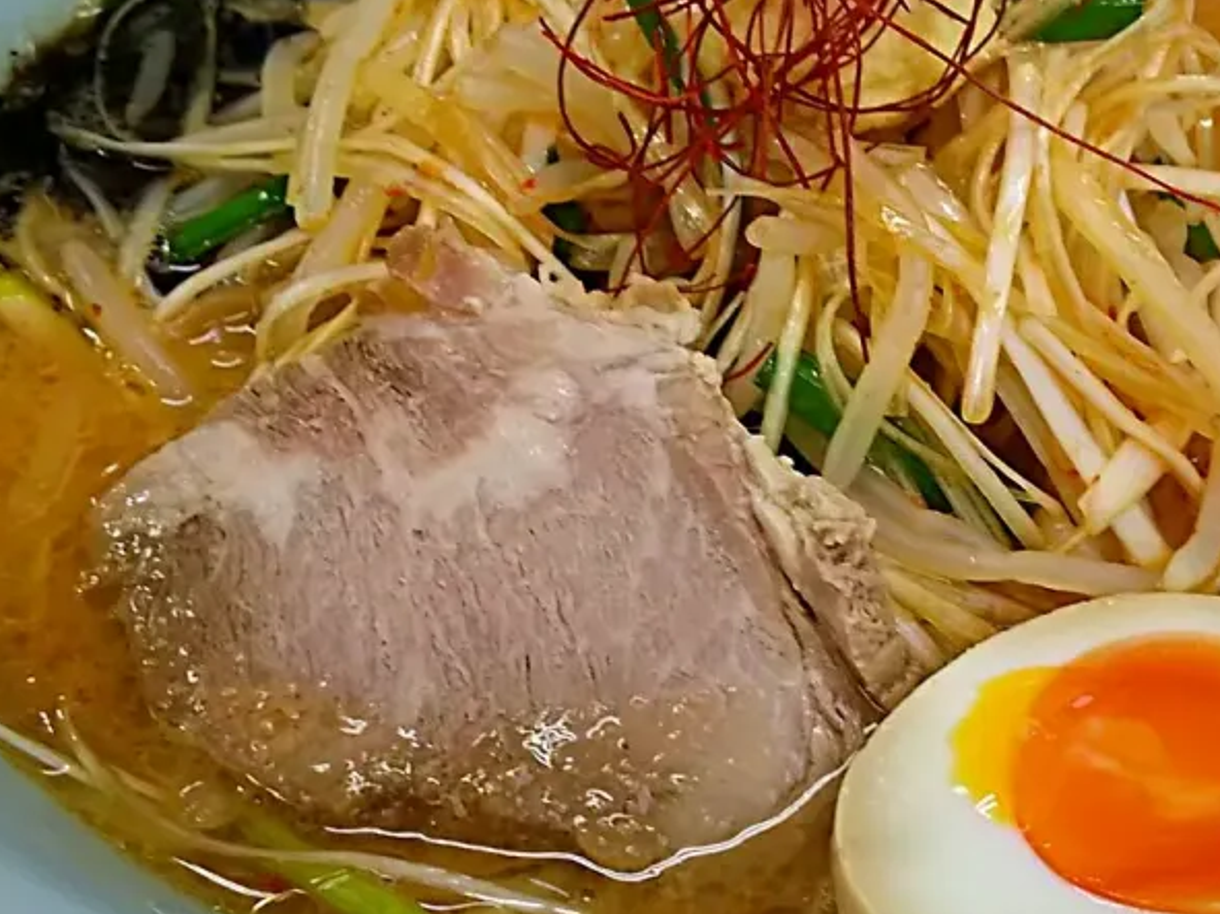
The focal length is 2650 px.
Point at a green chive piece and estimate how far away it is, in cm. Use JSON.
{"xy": [828, 419], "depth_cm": 26.0}
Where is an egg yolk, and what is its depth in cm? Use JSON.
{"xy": [1183, 776], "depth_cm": 22.9}
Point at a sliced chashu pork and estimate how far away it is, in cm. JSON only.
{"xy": [500, 584], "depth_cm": 24.4}
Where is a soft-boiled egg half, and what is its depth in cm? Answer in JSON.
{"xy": [1132, 824], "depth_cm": 22.6}
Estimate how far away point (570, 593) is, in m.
0.24
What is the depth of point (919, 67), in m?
0.28
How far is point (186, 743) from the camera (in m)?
0.25
